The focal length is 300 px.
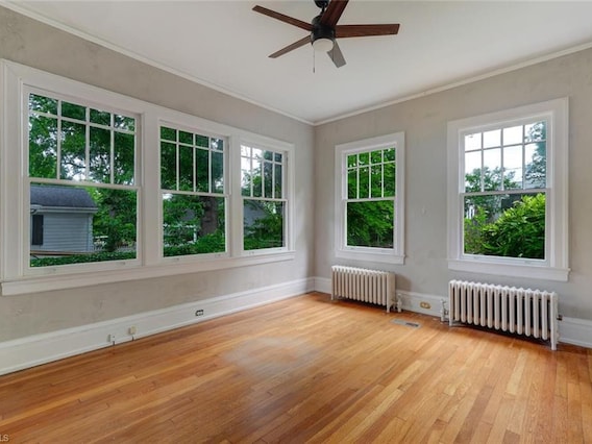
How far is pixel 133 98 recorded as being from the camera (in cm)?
327

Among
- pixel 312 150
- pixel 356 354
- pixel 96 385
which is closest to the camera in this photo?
pixel 96 385

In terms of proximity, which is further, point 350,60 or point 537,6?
point 350,60

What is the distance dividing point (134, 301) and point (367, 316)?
2888 mm

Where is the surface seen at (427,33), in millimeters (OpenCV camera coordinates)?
(1266, -1806, 2850)

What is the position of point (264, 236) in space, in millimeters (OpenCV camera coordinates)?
(-506, 223, 4750)

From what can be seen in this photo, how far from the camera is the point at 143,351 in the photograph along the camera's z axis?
116 inches

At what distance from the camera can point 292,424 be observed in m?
1.90

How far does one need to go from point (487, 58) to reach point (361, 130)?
1.91 m

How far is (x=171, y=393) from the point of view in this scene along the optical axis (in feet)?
7.40

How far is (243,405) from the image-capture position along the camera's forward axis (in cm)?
210

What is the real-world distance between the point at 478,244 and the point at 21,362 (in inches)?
194

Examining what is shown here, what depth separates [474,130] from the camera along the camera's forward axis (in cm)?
380

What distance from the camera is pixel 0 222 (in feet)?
8.27

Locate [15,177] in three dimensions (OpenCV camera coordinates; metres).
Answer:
(-2.41, -0.38, 2.58)

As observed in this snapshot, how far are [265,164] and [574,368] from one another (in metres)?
4.29

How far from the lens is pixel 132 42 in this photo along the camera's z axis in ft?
10.0

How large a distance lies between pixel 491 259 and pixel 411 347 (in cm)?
160

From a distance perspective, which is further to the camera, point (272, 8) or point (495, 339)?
point (495, 339)

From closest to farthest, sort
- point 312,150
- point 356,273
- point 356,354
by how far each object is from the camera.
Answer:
1. point 356,354
2. point 356,273
3. point 312,150

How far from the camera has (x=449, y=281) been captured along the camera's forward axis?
380 cm

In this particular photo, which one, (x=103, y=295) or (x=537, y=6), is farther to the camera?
(x=103, y=295)

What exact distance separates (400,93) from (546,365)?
3566 millimetres
